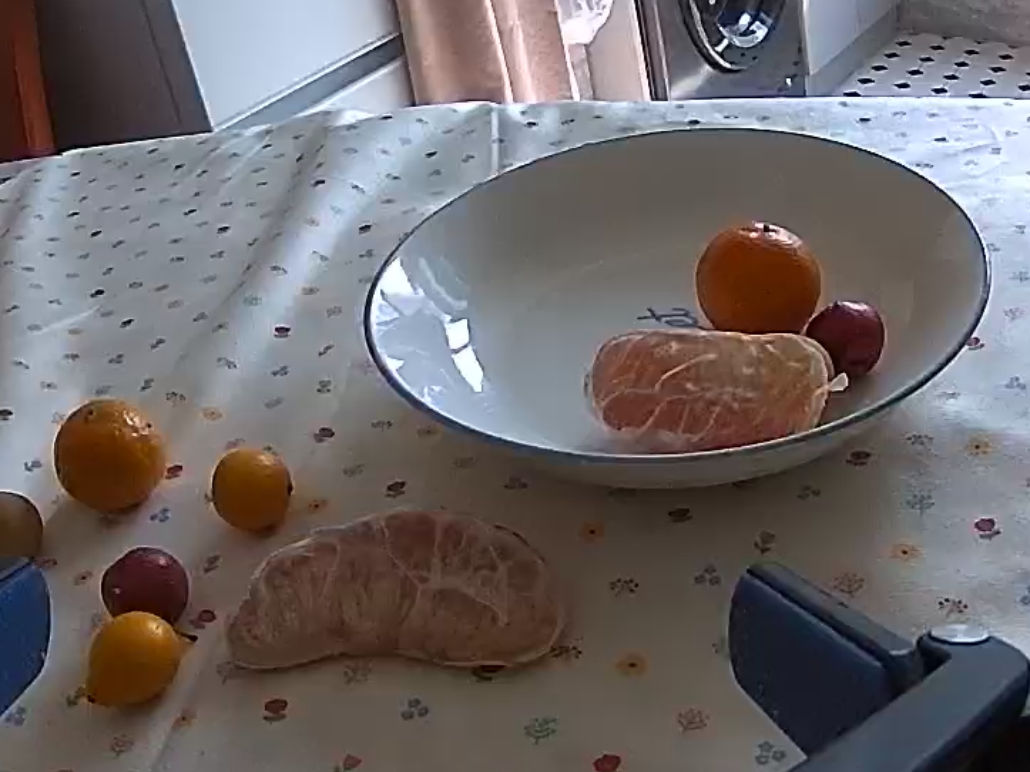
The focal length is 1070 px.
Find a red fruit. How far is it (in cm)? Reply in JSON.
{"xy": [144, 584], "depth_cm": 28.9}
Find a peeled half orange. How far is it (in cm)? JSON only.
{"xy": [711, 388], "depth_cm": 28.7}
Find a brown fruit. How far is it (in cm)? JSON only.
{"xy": [2, 523], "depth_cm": 33.1}
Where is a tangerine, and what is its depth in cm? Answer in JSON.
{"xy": [757, 278], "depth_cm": 32.5}
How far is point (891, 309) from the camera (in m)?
0.323
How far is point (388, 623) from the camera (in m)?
0.268
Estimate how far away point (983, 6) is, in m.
2.394
